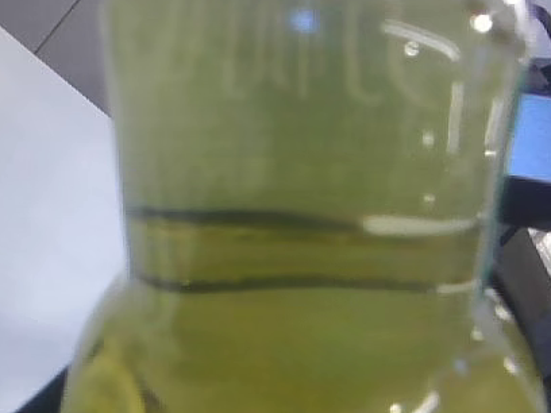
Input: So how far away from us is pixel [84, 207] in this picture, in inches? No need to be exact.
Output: Roughly 23 inches
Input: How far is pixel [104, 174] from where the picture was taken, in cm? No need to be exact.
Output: Roughly 64 centimeters
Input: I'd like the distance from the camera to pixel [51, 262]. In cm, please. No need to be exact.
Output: Roughly 52 centimeters
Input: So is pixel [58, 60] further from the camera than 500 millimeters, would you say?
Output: Yep
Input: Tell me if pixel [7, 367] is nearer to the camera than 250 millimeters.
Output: Nope
